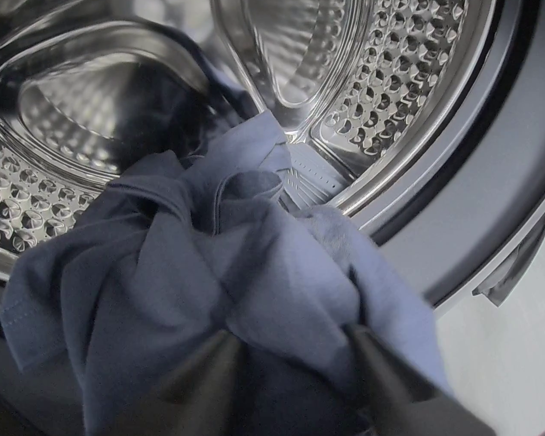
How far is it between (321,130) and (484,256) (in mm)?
277

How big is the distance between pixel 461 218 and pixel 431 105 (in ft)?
0.262

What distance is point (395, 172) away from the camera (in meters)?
0.129

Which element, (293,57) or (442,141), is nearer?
(442,141)

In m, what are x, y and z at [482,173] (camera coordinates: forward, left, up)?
(0.087, -0.110, 0.023)

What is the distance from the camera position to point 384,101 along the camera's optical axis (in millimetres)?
230

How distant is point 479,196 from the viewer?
3.43 inches

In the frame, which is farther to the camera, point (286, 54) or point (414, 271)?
point (286, 54)

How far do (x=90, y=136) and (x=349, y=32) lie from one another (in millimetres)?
364

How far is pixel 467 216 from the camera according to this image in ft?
0.296

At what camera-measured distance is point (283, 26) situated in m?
0.221

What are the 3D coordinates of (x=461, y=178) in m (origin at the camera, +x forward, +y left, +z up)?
(0.096, -0.103, 0.021)

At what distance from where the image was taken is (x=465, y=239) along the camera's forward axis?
87 mm

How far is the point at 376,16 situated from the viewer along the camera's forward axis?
0.205 m

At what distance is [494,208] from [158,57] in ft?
1.018

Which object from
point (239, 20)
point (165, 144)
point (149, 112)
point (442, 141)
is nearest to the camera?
point (442, 141)

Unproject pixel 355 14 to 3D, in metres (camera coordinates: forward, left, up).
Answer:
(0.225, -0.109, 0.281)

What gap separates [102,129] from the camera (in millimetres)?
226

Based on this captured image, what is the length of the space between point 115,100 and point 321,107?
0.274 m

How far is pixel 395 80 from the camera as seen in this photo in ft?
0.702

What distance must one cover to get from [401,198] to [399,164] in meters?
0.025

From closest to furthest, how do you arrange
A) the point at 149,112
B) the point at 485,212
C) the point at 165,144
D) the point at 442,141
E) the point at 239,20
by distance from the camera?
the point at 485,212, the point at 442,141, the point at 239,20, the point at 149,112, the point at 165,144

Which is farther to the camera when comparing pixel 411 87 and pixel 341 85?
pixel 341 85
